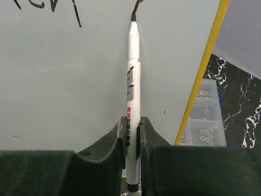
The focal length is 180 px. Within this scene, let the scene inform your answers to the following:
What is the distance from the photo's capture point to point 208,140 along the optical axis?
12.80 inches

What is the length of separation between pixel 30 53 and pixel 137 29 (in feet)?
0.320

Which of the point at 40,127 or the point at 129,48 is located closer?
the point at 129,48

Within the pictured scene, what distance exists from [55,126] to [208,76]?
0.375m

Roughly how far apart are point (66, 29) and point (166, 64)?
85 mm

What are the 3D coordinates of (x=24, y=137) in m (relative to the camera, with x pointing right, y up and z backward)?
(-0.146, -0.054, -0.253)

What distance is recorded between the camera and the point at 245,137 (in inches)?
14.41

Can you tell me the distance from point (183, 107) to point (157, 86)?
4.0 centimetres

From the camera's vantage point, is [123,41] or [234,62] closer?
[123,41]

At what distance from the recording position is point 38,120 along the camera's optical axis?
0.226m

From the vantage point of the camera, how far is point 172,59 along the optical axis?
0.481 ft

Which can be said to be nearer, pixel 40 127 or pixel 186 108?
pixel 186 108

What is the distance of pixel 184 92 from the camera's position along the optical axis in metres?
0.169

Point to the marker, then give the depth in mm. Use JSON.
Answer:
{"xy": [134, 81], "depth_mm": 133}

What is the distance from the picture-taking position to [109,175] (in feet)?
0.208

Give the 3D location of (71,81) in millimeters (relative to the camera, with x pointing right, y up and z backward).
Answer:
(-58, 16, -178)

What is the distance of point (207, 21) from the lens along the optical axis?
0.401 feet

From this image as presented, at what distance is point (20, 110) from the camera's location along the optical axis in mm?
215
